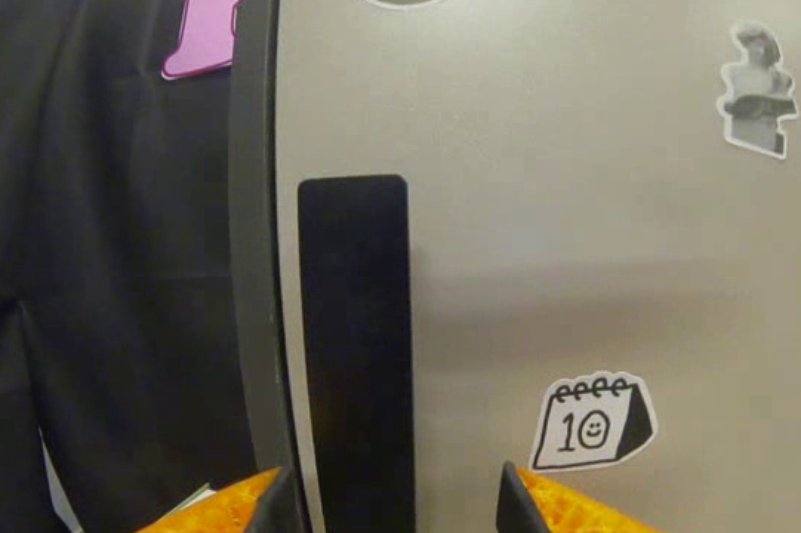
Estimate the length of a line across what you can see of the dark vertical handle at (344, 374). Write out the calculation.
Actual size ≈ 3.7 cm
Edge pixels: (306, 376), (411, 373)
Apparent size = √((411 − 306)² + (376 − 373)²) = 105 px
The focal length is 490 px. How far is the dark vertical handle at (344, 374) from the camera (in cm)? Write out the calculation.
Distance from the camera = focal length × actual size ÷ apparent size = 490 × 3.7 ÷ 105 = 17.3 cm
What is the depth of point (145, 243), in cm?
66.4
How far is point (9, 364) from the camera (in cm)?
59.9
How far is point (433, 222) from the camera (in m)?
0.159
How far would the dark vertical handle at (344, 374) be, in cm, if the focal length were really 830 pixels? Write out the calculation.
Distance from the camera = focal length × actual size ÷ apparent size = 830 × 3.7 ÷ 105 = 29.2 cm
